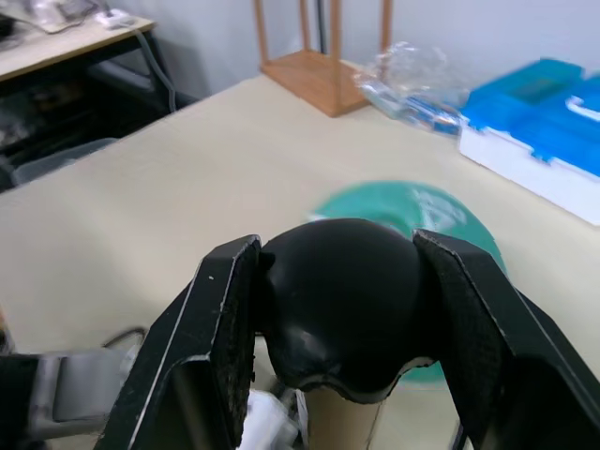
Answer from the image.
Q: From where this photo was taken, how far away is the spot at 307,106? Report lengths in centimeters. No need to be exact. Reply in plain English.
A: In camera coordinates, the spot at 307,106 has a depth of 71 centimeters.
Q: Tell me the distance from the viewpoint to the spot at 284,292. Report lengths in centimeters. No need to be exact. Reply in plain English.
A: The camera is separated from the spot at 284,292 by 8 centimeters.
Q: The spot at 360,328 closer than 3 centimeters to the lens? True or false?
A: false
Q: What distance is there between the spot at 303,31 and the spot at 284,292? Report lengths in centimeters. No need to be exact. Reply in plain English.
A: The estimated distance from the spot at 284,292 to the spot at 303,31 is 90 centimeters.
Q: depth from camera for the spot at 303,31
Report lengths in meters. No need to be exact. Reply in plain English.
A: The z-distance from the camera to the spot at 303,31 is 0.85 meters.
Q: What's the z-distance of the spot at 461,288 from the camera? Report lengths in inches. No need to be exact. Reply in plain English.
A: The z-distance from the camera to the spot at 461,288 is 3 inches.
